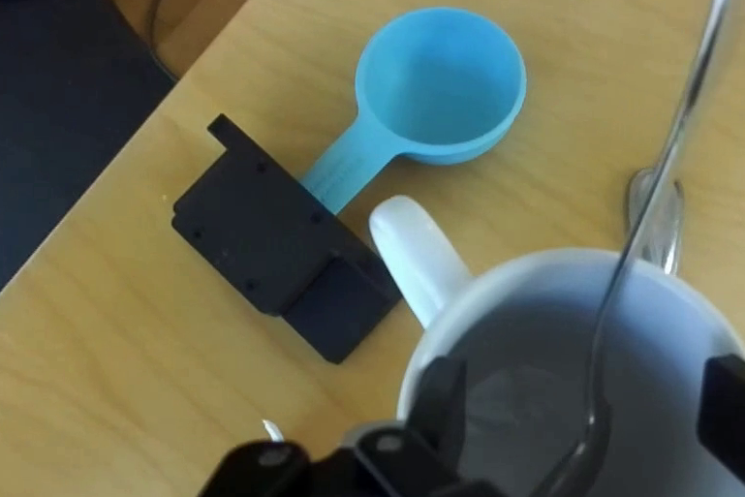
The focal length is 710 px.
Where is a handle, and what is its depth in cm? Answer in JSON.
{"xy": [363, 147], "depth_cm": 29.1}
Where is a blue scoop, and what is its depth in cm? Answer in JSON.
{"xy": [441, 68], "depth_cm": 32.6}
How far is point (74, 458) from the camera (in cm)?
29.1
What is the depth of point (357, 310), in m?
0.292
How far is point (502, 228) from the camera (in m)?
0.323
